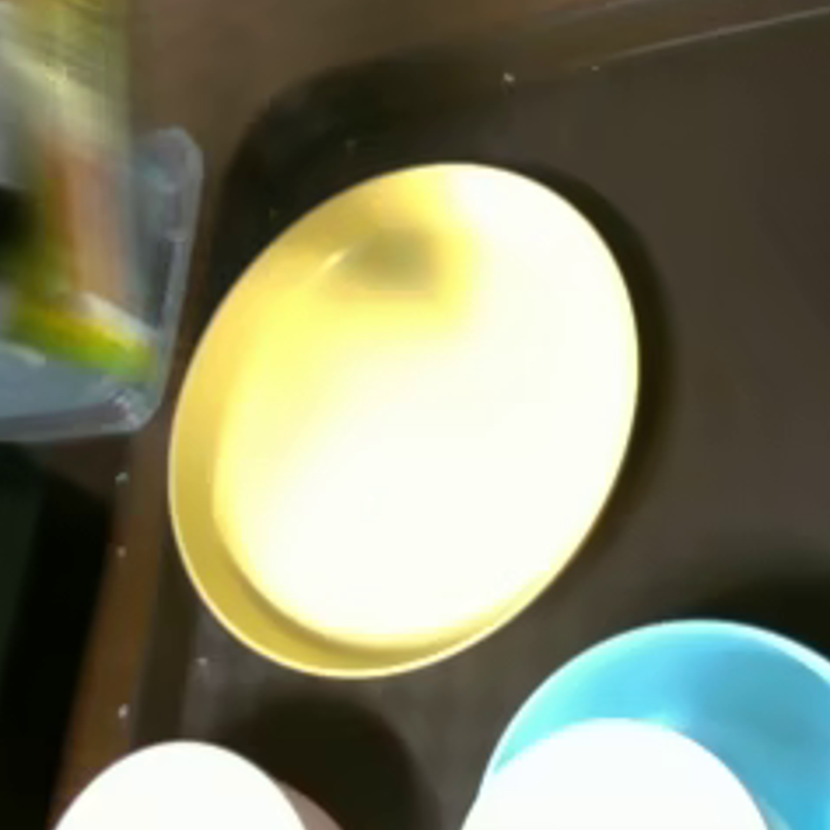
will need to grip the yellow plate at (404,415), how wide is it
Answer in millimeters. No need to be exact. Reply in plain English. Probably around 185 mm.
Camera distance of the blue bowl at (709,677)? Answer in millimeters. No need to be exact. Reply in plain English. The depth is 312 mm.
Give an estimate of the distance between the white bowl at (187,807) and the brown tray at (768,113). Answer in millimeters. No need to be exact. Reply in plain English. Approximately 299 mm.
